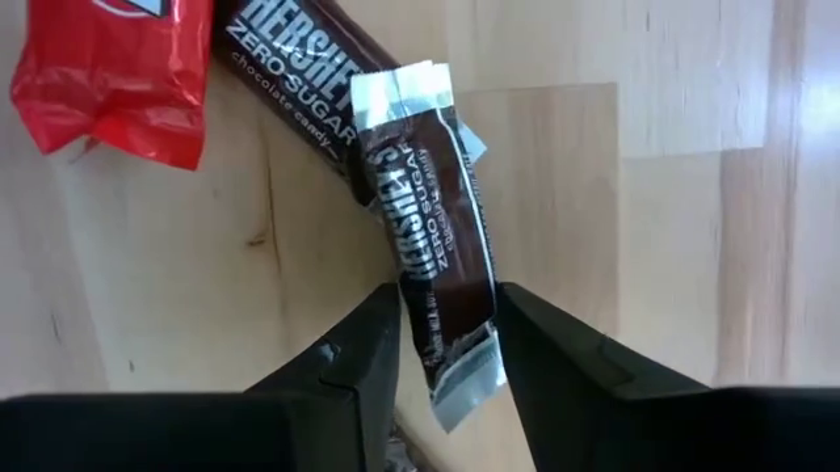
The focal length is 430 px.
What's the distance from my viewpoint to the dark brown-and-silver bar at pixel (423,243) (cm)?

9.1

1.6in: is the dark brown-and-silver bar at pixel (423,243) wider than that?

No

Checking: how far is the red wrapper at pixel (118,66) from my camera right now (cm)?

7.5

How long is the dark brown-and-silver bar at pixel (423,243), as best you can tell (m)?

0.077

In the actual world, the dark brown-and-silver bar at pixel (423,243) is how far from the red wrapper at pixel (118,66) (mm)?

64

